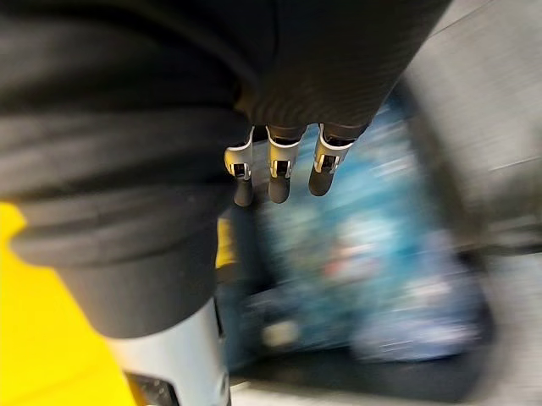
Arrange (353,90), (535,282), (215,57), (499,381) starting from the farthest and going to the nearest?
(535,282)
(499,381)
(353,90)
(215,57)

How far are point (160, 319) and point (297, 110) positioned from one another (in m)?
0.069

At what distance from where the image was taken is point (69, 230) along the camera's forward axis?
0.050 meters

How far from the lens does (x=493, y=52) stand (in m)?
0.490

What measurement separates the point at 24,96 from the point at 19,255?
0.106 ft

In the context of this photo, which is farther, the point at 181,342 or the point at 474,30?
the point at 474,30

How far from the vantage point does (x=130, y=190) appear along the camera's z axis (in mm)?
50

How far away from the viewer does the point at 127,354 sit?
5.9 cm

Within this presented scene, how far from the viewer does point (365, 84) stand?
0.072 metres

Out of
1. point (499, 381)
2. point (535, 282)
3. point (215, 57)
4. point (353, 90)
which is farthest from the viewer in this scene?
point (535, 282)

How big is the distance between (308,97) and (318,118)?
0.039 ft

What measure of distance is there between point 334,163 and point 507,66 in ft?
1.915

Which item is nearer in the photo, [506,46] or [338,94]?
[338,94]

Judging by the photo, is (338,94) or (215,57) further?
(338,94)

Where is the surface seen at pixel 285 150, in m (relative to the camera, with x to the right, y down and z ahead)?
(0.013, -0.035, 0.143)

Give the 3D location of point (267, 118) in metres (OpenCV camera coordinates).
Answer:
(0.001, -0.030, 0.081)

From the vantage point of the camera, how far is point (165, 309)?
0.061 m

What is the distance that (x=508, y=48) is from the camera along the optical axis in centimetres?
47.5

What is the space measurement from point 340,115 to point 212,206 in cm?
5.5

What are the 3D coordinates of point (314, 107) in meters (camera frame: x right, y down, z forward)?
(0.016, -0.033, 0.080)

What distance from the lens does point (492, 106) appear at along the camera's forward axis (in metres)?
0.479

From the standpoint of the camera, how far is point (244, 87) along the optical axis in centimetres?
6.3

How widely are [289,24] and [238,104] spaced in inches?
0.85
